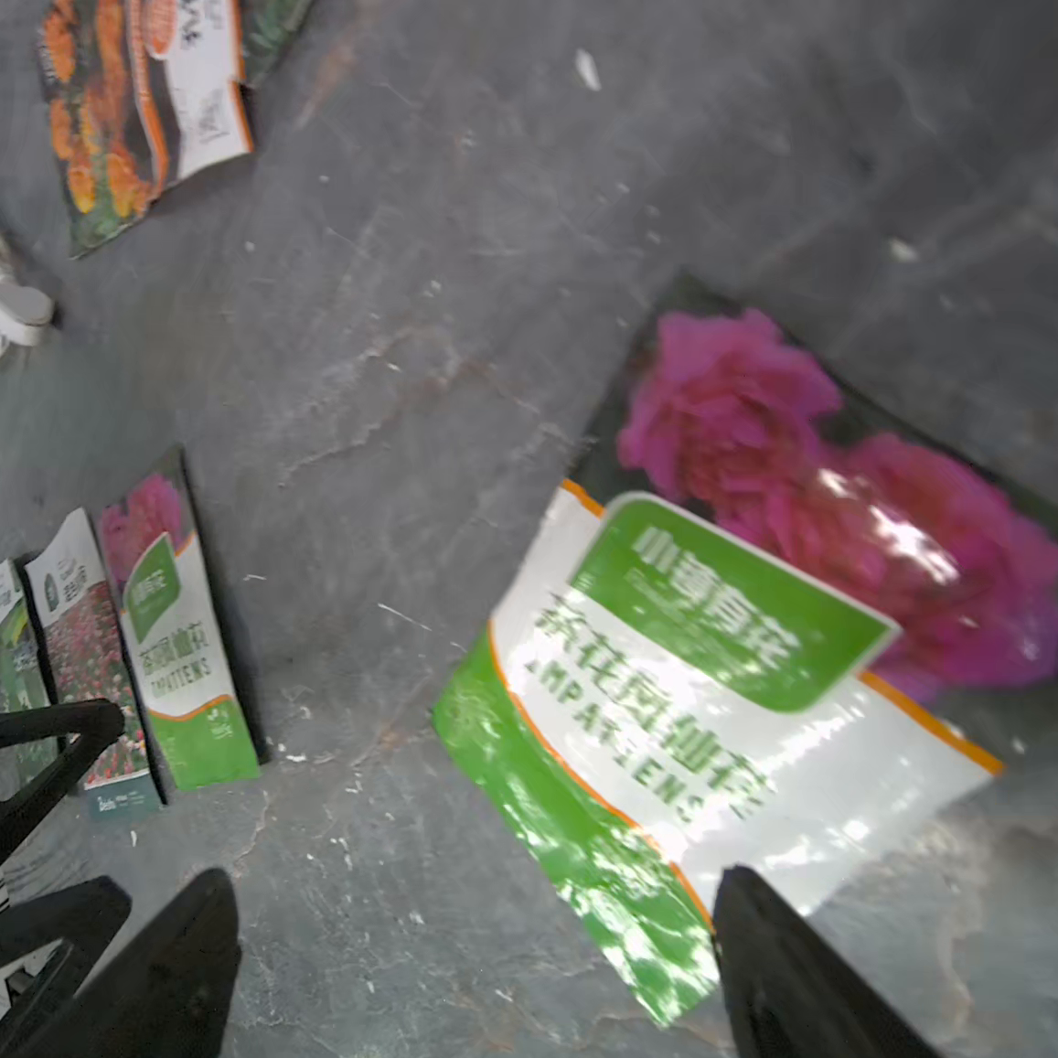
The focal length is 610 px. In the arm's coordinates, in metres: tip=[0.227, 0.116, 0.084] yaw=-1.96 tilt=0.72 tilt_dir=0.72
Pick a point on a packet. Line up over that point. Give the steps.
Packet: at (712, 665)
Spot straight below the gripper: (670, 724)
Gap right in the image ≈ 0.009 m
Gap up in the image ≈ 0.017 m
Image right, in the arm's axes = (cos(yaw), sin(yaw)) = (cos(-1.96), sin(-1.96)) = (-0.379, -0.925)
Image up, in the arm's axes = (-sin(yaw), cos(yaw)) = (0.925, -0.379)
Move = gap right × image right + gap up × image up = 0.009 × (-0.379, -0.925) + 0.017 × (0.925, -0.379) = (0.012, -0.015) m
New position = tip + move = (0.227, 0.116) + (0.012, -0.015) = (0.239, 0.101) m
Length of the move = √(0.012² + (-0.015)²) = 0.019 m
Lined up before moving (within 0.02 m)? 0.019 < 0.02, so yes
